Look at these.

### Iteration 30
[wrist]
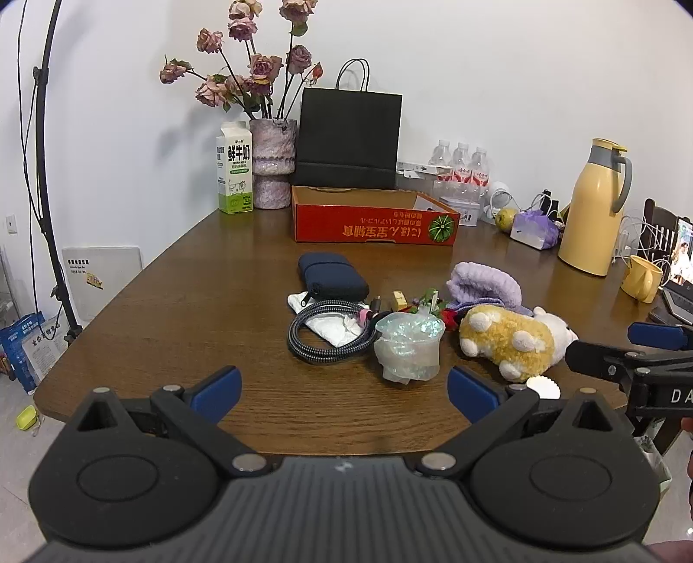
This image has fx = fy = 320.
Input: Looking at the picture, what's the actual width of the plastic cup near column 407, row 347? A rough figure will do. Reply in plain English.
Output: Measured across, the plastic cup near column 407, row 347 comes to 55 millimeters.
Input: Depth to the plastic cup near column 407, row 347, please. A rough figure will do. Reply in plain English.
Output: Relative to the camera, the plastic cup near column 407, row 347 sits at a depth of 251 millimeters.

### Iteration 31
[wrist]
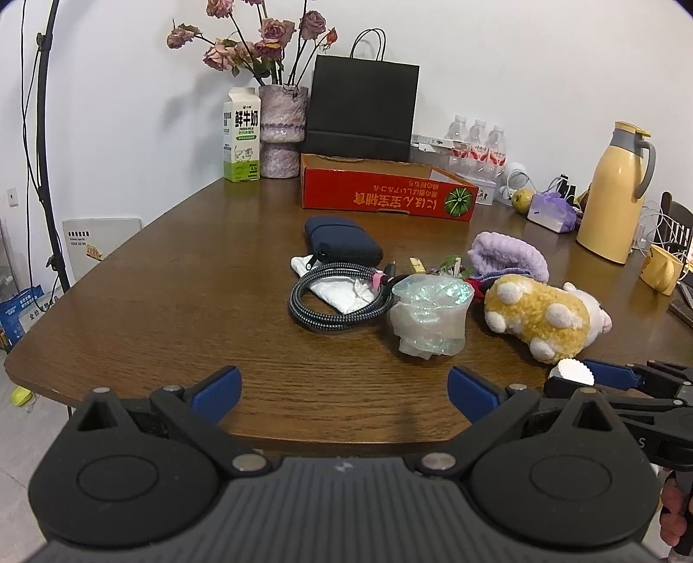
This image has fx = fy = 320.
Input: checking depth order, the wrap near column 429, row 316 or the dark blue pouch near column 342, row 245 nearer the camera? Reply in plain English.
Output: Of the wrap near column 429, row 316 and the dark blue pouch near column 342, row 245, the lower depth value goes to the wrap.
